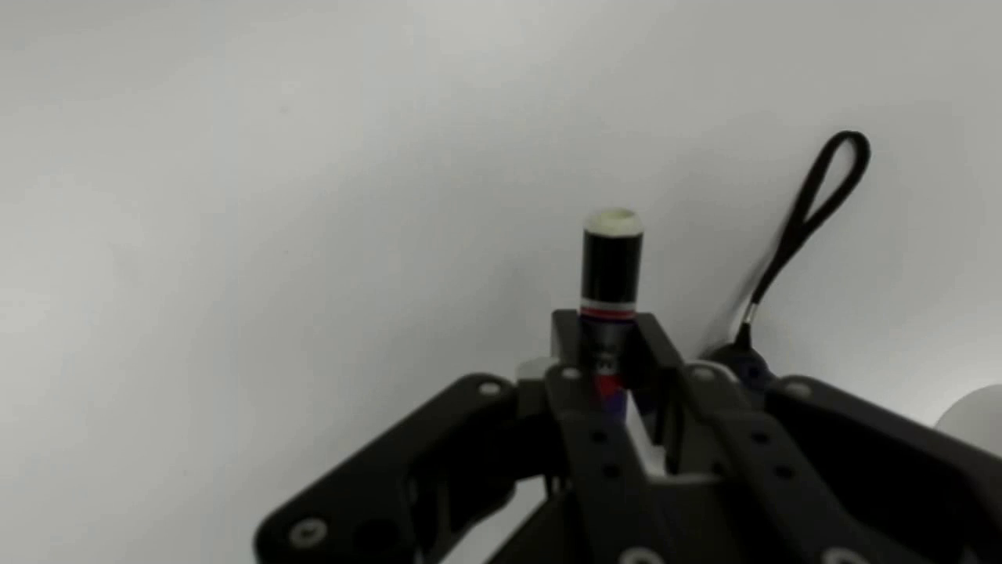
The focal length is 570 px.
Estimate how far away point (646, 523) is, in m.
0.08
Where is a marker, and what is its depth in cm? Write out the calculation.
Pixel: (614, 228)
Endpoints: (580, 309), (635, 314)
Size in the image = sqrt((635 - 580)^2 + (314 - 309)^2) = 55 px
Actual size: about 1.6 cm
Depth = focal length * actual size / size in the image = 570 * 1.6 / 55 = 16.6 cm
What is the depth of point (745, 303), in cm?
26.3
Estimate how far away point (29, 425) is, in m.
0.24
